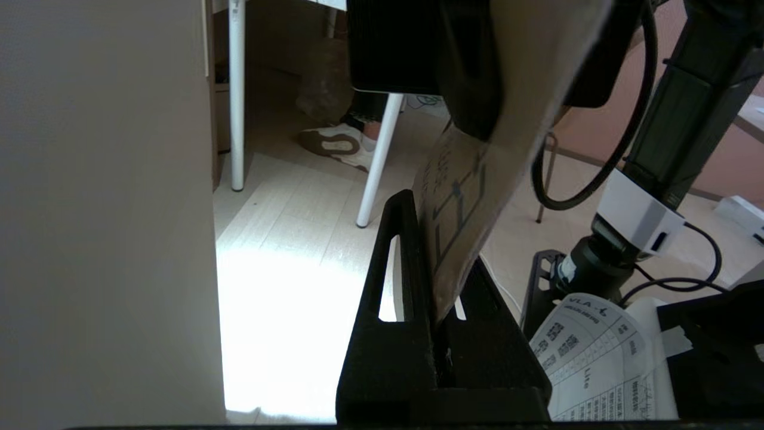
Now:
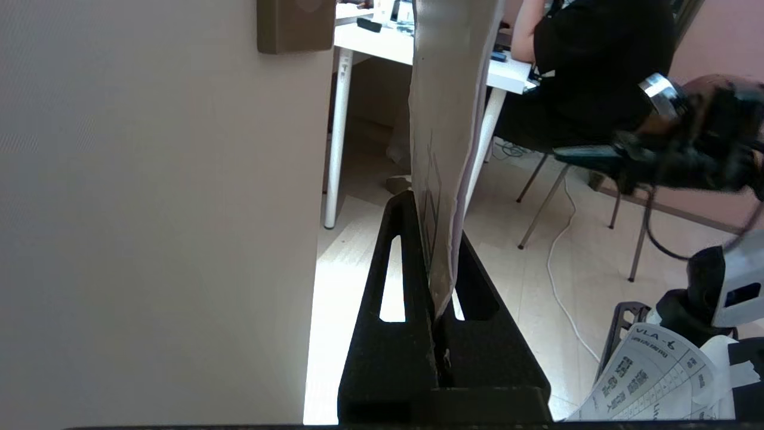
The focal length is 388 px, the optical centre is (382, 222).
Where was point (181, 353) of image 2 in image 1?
[28, 388]
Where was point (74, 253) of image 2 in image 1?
out of view
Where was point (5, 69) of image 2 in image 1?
out of view
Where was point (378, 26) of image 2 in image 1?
out of view
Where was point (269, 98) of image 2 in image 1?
[102, 35]
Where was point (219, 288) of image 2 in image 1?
[74, 298]
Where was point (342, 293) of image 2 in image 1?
[258, 261]
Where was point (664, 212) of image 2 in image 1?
[563, 155]
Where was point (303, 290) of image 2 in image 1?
[202, 277]
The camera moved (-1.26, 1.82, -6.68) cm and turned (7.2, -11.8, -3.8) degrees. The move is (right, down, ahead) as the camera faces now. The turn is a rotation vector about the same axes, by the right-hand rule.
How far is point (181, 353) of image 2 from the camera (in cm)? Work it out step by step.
Match in image 1: (28, 388)
Lens distortion: small
With the camera's turn undone = (28, 388) rotated by (-7.2, 11.8, 3.8) degrees = (129, 399)
Disparity in x = 129 - 181 = -52 px
Pixels from centre = 129 - 382 = -253 px
Depth = (focal length * move right - pixels from centre * move ahead) / disparity = (388 * (-1.26) - (-253) * (-6.68)) / (-52) = (-488.88 - 1690.04) / (-52) = -2178.92 / (-52) = 41.9 cm
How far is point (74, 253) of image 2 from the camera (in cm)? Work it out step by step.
Match in image 1: out of view, so can't triangulate
Estimated depth ~ 27.2 cm
